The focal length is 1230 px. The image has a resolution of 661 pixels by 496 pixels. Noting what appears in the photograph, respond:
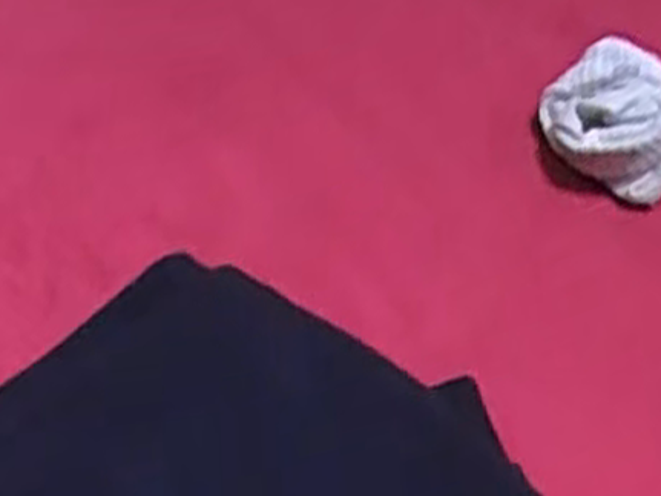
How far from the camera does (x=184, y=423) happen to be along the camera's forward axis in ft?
1.363

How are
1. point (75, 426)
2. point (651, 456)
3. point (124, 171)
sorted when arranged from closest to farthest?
point (75, 426) < point (651, 456) < point (124, 171)

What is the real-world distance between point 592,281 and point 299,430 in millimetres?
175

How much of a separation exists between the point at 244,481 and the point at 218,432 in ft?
0.060

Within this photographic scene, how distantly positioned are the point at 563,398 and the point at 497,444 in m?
0.038

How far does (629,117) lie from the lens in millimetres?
557

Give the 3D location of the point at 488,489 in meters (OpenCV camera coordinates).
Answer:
(0.055, 0.085, 0.442)

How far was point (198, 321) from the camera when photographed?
452 mm

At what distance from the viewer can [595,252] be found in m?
0.553

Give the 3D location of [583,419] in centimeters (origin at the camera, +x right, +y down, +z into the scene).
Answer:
(9.7, 6.6, 48.6)

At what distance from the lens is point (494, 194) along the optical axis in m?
0.552

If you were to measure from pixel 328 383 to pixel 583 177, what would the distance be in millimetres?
198

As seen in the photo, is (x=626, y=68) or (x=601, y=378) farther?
(x=626, y=68)

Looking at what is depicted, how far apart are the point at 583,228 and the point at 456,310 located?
0.100 meters

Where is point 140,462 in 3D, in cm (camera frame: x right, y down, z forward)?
(-6.3, 7.2, 40.7)

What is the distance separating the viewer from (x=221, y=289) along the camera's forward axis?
18.36 inches

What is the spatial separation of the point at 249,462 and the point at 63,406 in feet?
0.221

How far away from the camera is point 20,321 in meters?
0.487

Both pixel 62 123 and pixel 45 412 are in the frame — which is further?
pixel 62 123

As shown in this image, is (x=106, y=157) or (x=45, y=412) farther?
(x=106, y=157)

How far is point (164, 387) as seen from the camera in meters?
0.424

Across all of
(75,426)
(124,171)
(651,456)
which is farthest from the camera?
(124,171)

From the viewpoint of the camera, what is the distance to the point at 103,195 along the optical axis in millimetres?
532
